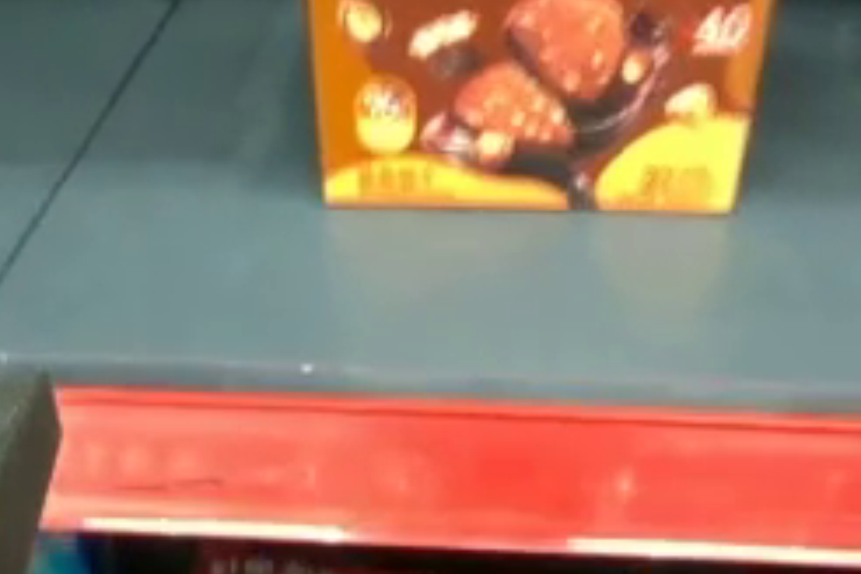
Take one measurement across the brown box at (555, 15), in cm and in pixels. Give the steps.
Real span ≈ 13.7 cm
Edge pixels: (309, 15), (771, 15)
Span in the image = 771 − 309 = 462 px
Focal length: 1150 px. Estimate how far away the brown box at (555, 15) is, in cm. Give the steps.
Depth = focal length × real span / span in the image = 1150 × 13.7 / 462 = 34.1 cm
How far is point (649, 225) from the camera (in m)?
0.377
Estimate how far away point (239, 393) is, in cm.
31.8
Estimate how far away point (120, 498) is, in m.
0.327
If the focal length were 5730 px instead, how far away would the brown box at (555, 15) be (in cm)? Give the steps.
Depth = focal length × real span / span in the image = 5730 × 13.7 / 462 = 169.9 cm
